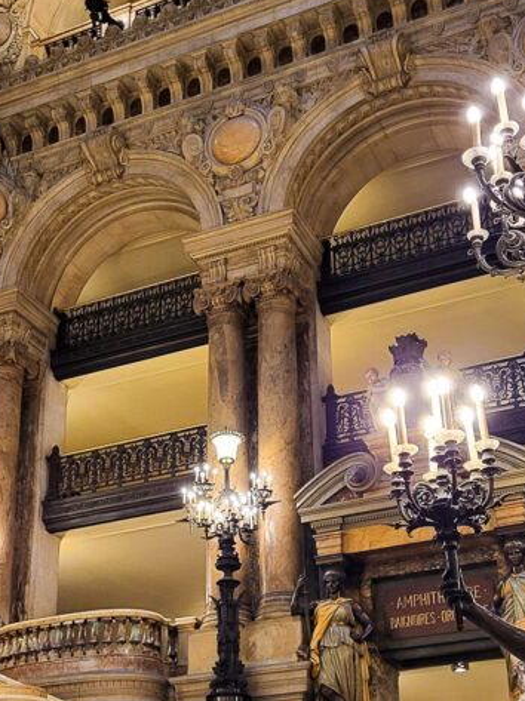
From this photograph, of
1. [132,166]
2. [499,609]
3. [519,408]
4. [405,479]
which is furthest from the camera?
[132,166]

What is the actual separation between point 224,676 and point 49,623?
11.5 ft

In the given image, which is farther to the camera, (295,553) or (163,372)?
(163,372)

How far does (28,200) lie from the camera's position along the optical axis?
1836 cm

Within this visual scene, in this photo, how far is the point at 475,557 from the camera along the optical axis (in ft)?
42.4

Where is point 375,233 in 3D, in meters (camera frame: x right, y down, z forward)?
(1.73, -1.75, 17.17)

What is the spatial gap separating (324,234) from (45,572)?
6798mm

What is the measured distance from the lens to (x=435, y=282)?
651 inches

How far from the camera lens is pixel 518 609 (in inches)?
451

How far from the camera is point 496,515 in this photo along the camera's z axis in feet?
41.5

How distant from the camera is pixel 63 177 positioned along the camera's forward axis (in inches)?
720

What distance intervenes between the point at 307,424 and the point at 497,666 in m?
4.75

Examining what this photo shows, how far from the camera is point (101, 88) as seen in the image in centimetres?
1809

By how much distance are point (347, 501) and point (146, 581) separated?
877 centimetres

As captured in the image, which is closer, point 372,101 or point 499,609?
point 499,609

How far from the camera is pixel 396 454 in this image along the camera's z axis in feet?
17.8

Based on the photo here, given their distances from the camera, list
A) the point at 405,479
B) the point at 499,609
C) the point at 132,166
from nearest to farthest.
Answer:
the point at 405,479 < the point at 499,609 < the point at 132,166

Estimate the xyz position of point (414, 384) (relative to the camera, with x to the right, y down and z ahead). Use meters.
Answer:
(1.99, 0.46, 14.47)

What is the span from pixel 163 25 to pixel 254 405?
20.5 ft

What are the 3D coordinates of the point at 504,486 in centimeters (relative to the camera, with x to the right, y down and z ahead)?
(281, 159, 1266)

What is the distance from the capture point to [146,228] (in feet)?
62.3

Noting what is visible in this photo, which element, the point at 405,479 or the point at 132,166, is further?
the point at 132,166

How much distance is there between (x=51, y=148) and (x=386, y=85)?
5.69 metres
